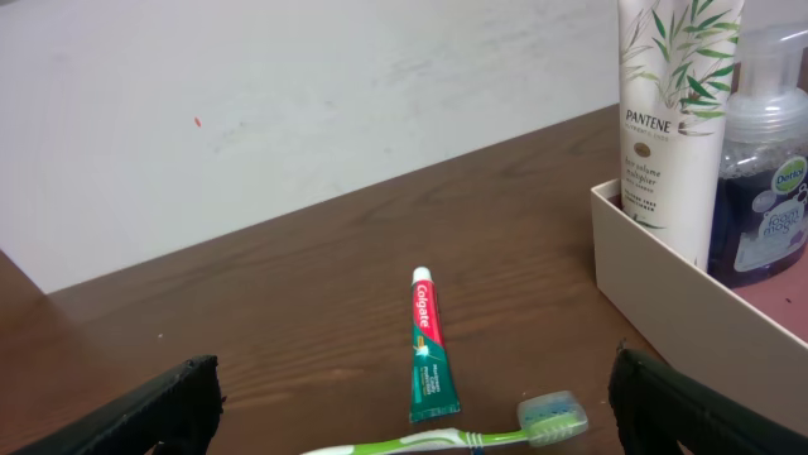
<question>Looking at the front of a transparency of this image, is the toothpaste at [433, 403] on the right or left of the tube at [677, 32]?</question>
<answer>Left.</answer>
<question>The arm must reach the tube, starting from the toothpaste; which direction across the image is that, right or left?</question>
<answer>Right.</answer>
<question>If this image were rotated 180 degrees, which side of the gripper would the bottle at [761, 195] be on, left or right?</question>
<answer>Left.</answer>
<question>In a Cartesian frame with y pointing up over the image, would subtracting the y of the tube from the y of the toothpaste give a positive or negative number?</question>
<answer>Negative.</answer>
<question>Reading the picture as a north-up map, is the toothpaste further north than the tube?</question>
<answer>No.</answer>
